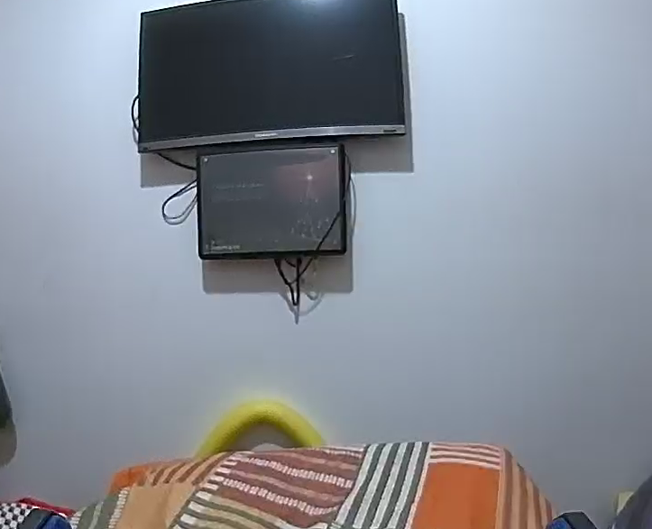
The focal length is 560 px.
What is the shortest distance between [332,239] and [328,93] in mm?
381

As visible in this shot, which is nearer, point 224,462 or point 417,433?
point 224,462

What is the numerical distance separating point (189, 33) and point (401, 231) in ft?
2.603

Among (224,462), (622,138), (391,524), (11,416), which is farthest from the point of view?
(11,416)

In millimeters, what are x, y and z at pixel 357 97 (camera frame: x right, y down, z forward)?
(82, -431, 1393)

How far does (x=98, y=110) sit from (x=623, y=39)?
5.088 feet

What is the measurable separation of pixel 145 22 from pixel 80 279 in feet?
2.547

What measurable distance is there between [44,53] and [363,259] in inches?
47.32

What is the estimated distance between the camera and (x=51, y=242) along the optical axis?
1542 millimetres

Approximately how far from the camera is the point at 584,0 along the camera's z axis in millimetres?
1400

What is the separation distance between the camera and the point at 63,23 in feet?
5.042

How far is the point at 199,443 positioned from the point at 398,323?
66.0 cm

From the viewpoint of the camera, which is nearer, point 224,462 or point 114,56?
point 224,462

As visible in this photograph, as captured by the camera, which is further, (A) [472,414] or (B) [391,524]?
(A) [472,414]

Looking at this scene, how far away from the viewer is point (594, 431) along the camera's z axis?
4.652 feet

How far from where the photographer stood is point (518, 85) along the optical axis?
142.4cm

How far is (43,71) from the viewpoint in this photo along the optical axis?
5.060ft

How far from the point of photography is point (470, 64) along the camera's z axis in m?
1.435

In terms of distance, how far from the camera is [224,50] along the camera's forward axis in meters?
1.417

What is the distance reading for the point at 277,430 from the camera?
57.80 inches

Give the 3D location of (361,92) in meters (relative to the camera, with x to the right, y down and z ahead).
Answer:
(0.091, -0.446, 1.392)

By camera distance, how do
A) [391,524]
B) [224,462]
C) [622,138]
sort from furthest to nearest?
[622,138]
[224,462]
[391,524]

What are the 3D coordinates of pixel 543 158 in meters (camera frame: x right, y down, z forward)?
(0.584, -0.305, 1.422)
